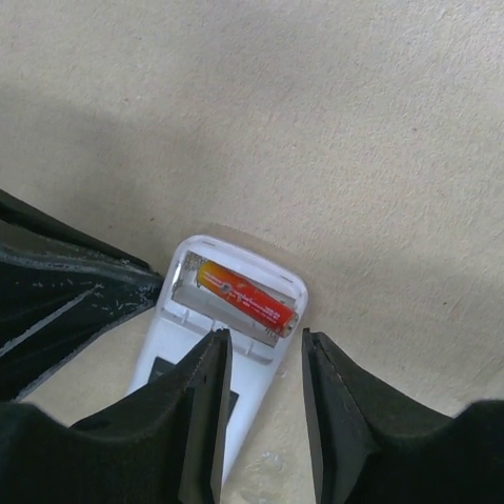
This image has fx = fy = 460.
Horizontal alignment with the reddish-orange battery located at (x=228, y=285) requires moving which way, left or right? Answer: Left.
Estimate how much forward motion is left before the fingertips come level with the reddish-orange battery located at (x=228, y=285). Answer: 2.7 cm.
